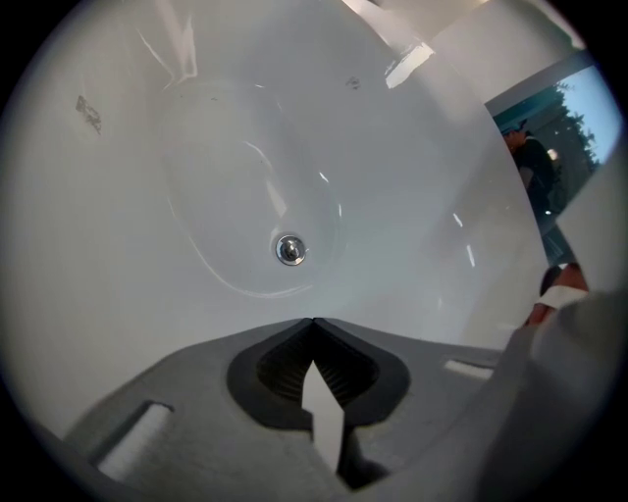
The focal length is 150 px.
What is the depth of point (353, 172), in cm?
32.0
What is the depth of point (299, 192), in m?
0.33
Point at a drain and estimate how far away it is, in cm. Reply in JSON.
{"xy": [289, 250], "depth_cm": 32.3}
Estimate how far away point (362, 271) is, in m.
0.32
